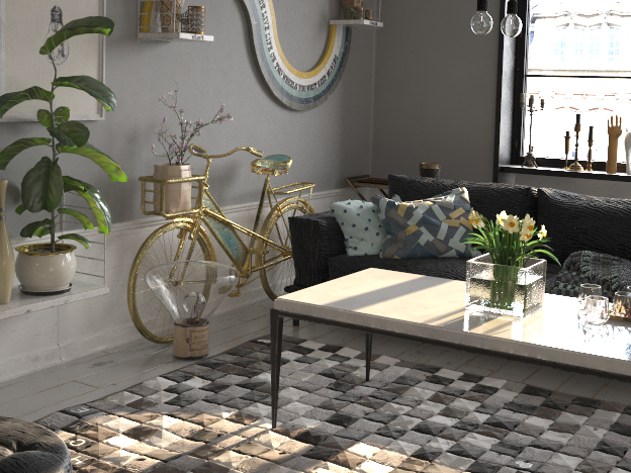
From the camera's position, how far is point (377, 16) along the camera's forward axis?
6.18m

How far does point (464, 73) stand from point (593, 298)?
3109 mm

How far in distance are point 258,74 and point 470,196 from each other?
4.64 feet

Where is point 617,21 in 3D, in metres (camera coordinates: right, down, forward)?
(12.04, -8.54, 34.78)

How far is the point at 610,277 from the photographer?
13.1 ft

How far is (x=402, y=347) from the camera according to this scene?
4.50 m

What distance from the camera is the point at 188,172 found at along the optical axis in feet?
14.2

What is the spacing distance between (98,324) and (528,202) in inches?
88.8

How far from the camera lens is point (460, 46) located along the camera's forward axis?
588 cm

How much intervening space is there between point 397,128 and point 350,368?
2550mm

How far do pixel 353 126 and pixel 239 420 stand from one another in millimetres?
3089

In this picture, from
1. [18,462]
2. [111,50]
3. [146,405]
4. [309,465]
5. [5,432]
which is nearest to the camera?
[18,462]

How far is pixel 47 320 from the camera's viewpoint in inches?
159

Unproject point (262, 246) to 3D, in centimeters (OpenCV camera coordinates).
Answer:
(-29, 5, 500)

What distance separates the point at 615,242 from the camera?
4.34 meters

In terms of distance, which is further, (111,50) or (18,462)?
(111,50)

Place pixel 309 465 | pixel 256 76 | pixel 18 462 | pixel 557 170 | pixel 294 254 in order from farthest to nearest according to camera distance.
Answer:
pixel 557 170
pixel 256 76
pixel 294 254
pixel 309 465
pixel 18 462

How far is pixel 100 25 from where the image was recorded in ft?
11.5

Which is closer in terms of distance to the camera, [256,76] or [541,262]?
[541,262]

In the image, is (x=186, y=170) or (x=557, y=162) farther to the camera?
(x=557, y=162)

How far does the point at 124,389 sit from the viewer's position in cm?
377

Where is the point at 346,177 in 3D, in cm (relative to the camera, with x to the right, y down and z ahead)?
(21, -40, 600)

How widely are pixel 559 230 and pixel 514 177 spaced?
1610 mm
